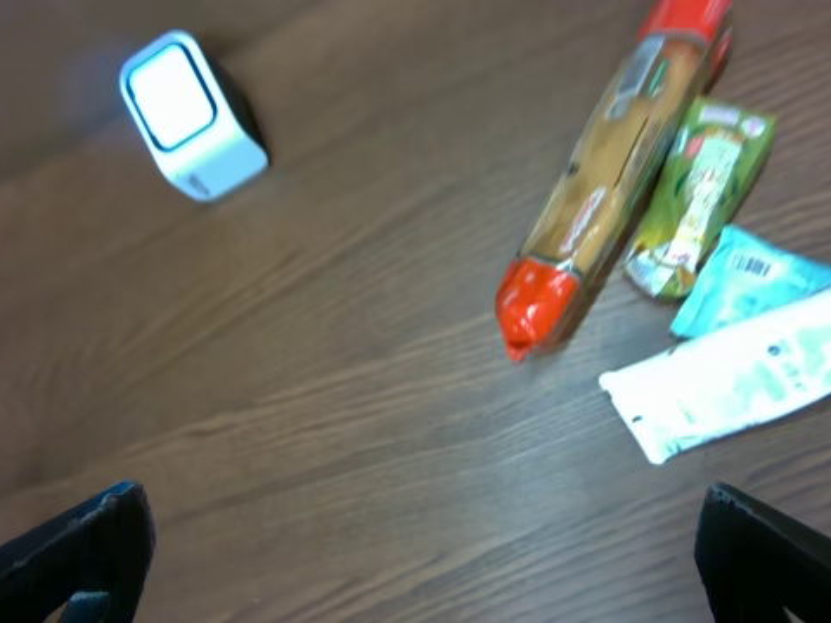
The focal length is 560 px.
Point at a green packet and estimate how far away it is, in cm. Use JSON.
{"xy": [710, 187], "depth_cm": 36.1}
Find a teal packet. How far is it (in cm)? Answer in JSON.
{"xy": [740, 289], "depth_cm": 37.1}
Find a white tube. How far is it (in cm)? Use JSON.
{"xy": [790, 353], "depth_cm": 33.7}
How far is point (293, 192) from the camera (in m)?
0.535
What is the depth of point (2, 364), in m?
0.620
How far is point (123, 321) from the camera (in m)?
0.573
